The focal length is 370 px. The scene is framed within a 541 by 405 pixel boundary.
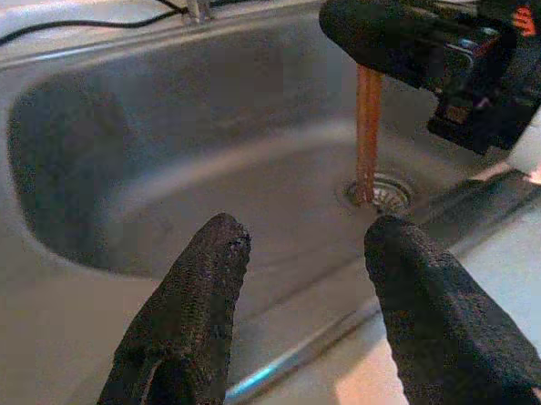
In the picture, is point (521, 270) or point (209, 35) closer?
point (521, 270)

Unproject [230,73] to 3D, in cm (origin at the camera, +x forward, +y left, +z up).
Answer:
(46.0, 5.0, 16.2)

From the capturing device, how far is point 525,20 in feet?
0.451

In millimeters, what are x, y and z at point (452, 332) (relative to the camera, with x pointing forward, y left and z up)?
(61, -31, -22)

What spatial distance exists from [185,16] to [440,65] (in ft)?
1.318

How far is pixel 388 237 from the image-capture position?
9.1cm

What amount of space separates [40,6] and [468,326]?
19.99 inches

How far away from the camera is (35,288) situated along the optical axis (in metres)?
0.136

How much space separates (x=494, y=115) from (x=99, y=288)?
0.176m

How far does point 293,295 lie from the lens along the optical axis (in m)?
0.124

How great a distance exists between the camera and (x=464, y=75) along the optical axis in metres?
0.136

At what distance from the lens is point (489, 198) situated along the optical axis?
0.533 ft

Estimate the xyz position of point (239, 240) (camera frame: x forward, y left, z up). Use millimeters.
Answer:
(103, 9, -11)

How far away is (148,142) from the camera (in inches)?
17.28

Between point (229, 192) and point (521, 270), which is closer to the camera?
point (521, 270)

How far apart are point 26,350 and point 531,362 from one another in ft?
0.436

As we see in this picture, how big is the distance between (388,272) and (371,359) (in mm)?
35

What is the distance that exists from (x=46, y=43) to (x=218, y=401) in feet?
1.505

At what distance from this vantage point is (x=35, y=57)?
0.363m

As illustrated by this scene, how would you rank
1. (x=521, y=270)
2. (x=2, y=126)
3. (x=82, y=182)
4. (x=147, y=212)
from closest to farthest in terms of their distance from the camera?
(x=521, y=270)
(x=2, y=126)
(x=82, y=182)
(x=147, y=212)

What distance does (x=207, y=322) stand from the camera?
6.6 centimetres

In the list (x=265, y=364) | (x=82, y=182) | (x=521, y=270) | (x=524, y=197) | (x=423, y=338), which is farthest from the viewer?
(x=82, y=182)

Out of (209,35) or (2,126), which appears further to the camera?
(209,35)
